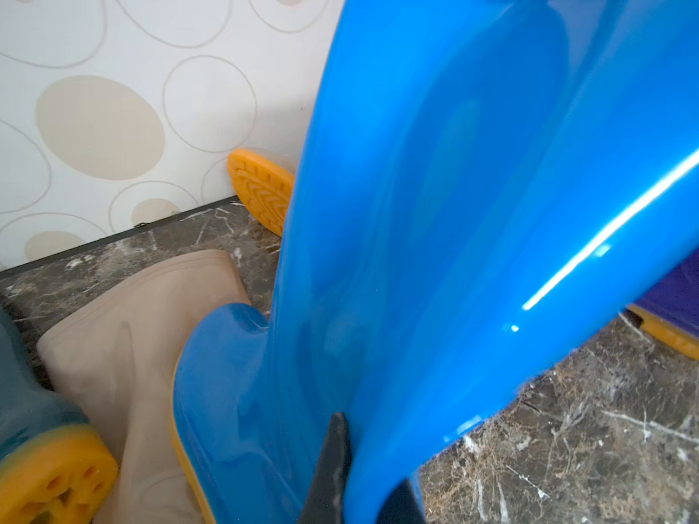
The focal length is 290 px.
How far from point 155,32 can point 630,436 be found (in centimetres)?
55.9

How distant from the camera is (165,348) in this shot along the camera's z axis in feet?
0.841

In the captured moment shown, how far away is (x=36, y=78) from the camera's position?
26.6 centimetres

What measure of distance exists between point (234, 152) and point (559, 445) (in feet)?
1.335

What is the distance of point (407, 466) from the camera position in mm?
65

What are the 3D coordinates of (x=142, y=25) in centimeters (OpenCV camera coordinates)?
(-19.3, -20.7, 27.7)

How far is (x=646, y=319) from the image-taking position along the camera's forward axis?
30.5 cm

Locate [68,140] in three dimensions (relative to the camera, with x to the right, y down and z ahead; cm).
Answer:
(-28.8, -11.6, 30.6)

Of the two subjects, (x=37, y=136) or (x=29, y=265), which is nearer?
(x=37, y=136)

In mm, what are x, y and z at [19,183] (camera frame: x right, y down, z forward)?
(-339, -76, 309)

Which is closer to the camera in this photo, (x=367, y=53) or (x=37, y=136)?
(x=367, y=53)

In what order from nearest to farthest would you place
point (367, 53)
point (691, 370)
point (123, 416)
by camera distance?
point (367, 53) → point (123, 416) → point (691, 370)

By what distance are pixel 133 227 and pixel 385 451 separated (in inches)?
17.63

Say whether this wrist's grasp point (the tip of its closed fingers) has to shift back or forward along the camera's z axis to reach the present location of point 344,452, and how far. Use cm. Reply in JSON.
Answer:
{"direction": "back", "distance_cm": 2.1}

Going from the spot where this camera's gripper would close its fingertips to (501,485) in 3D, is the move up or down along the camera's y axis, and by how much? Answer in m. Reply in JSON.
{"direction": "down", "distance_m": 0.116}

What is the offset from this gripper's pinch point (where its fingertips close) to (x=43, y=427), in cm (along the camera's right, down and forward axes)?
(-18.9, 4.5, 8.8)

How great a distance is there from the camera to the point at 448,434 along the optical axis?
0.219ft

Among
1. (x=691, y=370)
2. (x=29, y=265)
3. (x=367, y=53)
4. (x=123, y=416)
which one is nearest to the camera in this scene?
(x=367, y=53)

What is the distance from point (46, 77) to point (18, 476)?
0.987 feet

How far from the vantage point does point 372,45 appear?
0.397 feet

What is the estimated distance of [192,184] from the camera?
0.401 metres

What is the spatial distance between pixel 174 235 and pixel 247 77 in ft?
0.651

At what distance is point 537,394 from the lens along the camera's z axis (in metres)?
0.270

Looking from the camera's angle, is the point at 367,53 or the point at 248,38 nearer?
the point at 367,53

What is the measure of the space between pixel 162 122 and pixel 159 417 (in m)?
0.291

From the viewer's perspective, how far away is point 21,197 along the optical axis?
31.6cm

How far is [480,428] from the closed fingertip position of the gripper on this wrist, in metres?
0.211
